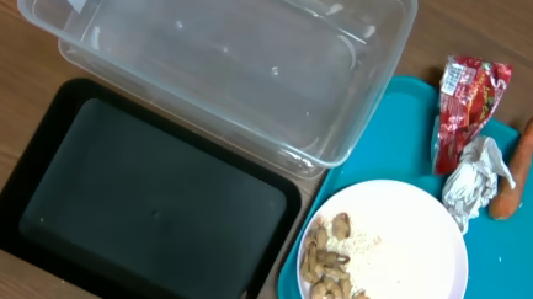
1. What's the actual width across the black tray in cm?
Approximately 19.9 cm
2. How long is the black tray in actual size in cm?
Approximately 28.3 cm
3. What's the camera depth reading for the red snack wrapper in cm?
Approximately 42.5 cm
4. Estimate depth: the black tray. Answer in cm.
Approximately 42.9 cm
